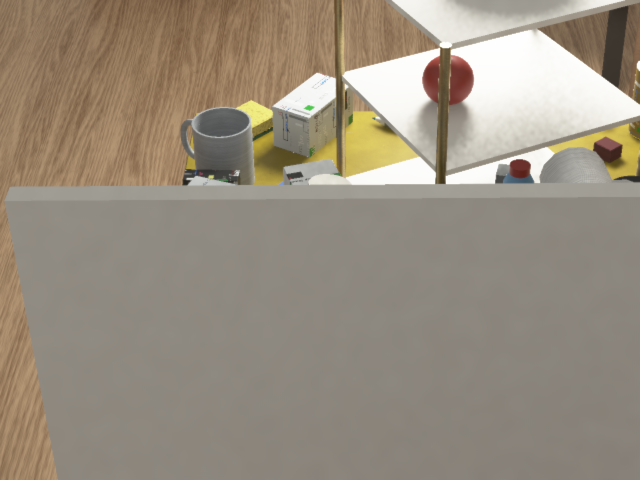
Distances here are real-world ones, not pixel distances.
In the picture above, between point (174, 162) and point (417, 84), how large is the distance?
1.562 metres

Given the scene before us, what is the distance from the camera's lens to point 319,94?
210.9 cm

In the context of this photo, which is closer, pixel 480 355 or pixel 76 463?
pixel 480 355

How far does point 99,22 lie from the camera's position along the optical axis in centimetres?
401.0

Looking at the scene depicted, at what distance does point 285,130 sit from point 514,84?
39.0 cm

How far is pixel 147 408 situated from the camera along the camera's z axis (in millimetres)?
1178

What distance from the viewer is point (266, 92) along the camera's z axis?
3.648m

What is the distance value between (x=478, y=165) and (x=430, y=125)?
10.7 cm

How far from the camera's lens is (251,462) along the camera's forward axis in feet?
3.986

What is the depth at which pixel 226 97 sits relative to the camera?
11.910ft

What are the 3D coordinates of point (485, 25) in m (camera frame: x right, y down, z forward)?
(0.202, -0.262, 1.641)

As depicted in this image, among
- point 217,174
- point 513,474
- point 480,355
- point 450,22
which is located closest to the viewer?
point 480,355

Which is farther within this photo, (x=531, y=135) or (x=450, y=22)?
(x=531, y=135)

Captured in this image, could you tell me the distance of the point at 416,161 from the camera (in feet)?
6.769

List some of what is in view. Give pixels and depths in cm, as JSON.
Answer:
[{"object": "mug", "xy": [219, 147], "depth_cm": 196.0}]

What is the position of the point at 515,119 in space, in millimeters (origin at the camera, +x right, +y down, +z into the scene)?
(263, -162, 1809)

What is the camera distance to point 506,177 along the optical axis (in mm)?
1889

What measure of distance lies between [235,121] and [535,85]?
0.455 m
